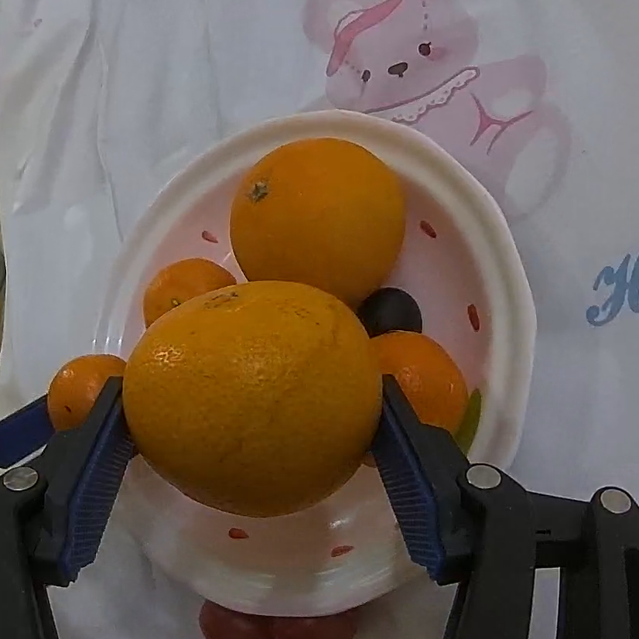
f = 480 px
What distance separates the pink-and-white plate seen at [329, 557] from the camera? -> 14.2 centimetres.
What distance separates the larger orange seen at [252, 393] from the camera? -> 9.5 centimetres.
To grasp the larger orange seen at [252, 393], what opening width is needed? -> 5.8 centimetres.
